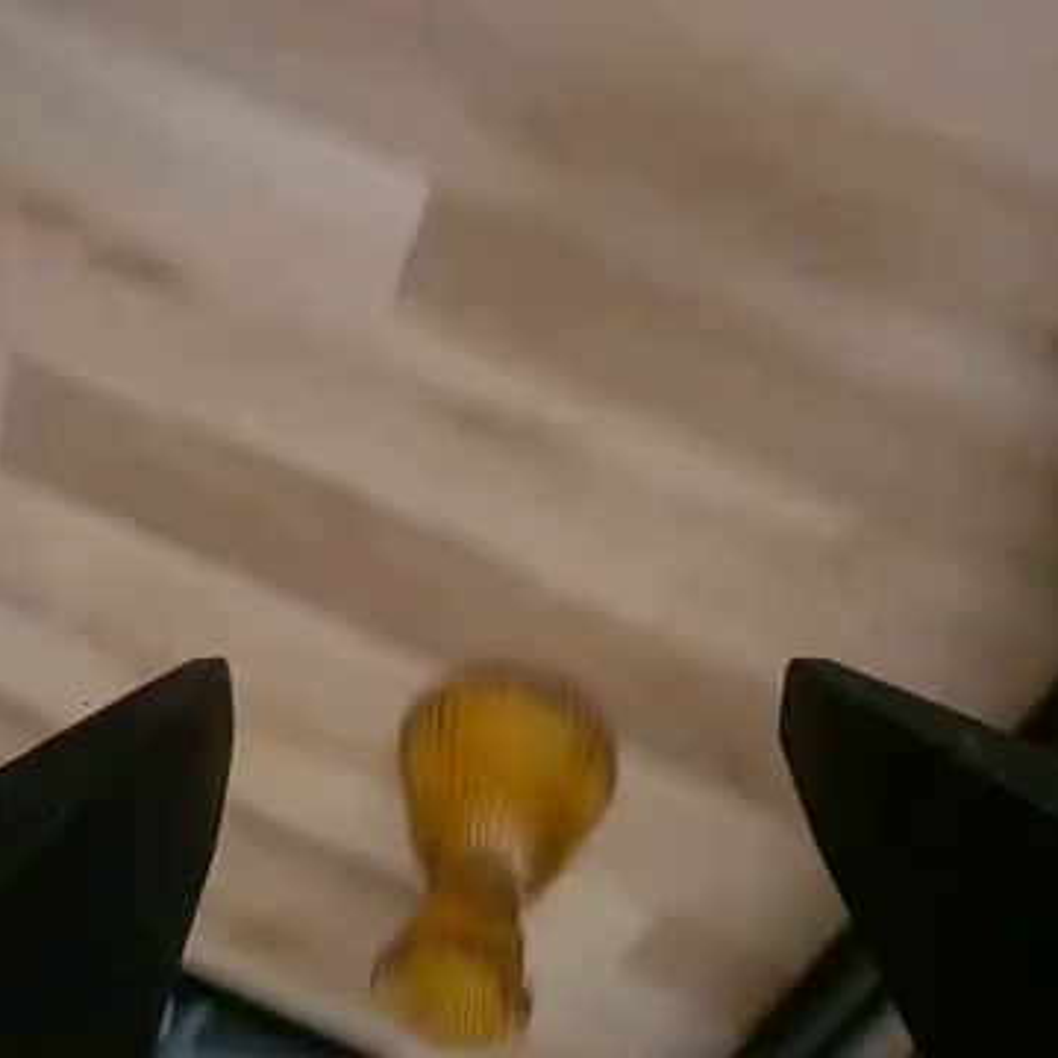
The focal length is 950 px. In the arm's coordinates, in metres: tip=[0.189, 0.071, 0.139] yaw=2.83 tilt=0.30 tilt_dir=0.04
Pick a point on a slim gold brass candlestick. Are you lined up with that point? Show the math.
Slim gold brass candlestick: pixel (506, 745)
Going straight down, the gripper lands at: (641, 336)
Offset right in the picture ≈ -0.026 m
Offset up in the picture ≈ -0.124 m
Picture right, in the arm's axes = (cos(yaw), sin(yaw)) = (cos(2.83), sin(2.83)) = (-0.952, 0.307)
Picture up, in the arm's axes = (-sin(yaw), cos(yaw)) = (-0.307, -0.952)
Move = offset right × picture right + offset up × picture up = -0.026 × (-0.952, 0.307) + (-0.124) × (-0.307, -0.952) = (0.063, 0.110) m
Goal = tip + move = (0.189, 0.071) + (0.063, 0.110) = (0.252, 0.181) m
Length of the move = √(0.063² + 0.110²) = 0.127 m
Lined up (within 0.02 m)? 0.127 ≥ 0.02, so no
